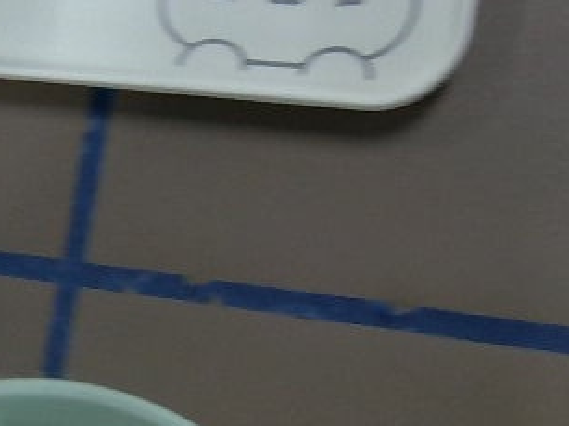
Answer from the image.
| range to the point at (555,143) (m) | 0.312 |
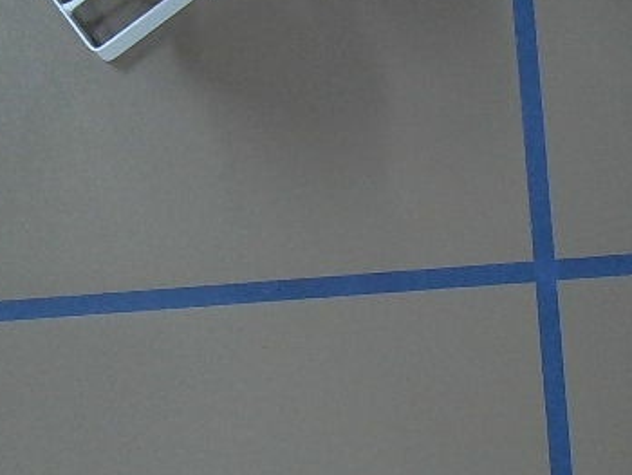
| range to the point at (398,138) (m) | 0.407 |
